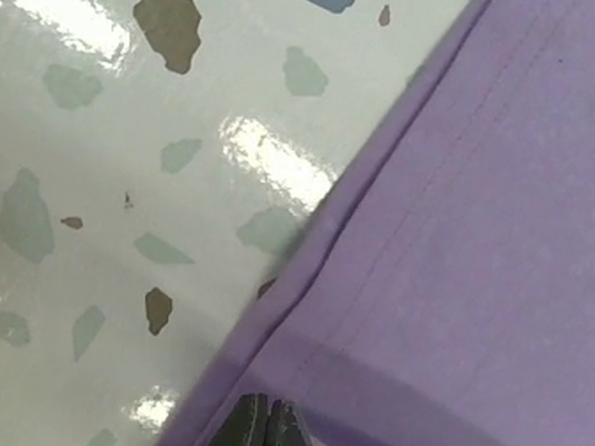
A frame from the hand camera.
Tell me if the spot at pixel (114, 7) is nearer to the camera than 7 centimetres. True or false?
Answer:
false
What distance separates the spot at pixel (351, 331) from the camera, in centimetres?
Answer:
19.3 centimetres
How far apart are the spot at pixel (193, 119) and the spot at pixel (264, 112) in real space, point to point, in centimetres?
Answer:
1.8 centimetres
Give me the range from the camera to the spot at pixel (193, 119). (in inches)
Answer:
7.0 inches
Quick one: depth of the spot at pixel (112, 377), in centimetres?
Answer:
18.2 centimetres
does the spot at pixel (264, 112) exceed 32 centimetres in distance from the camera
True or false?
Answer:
false
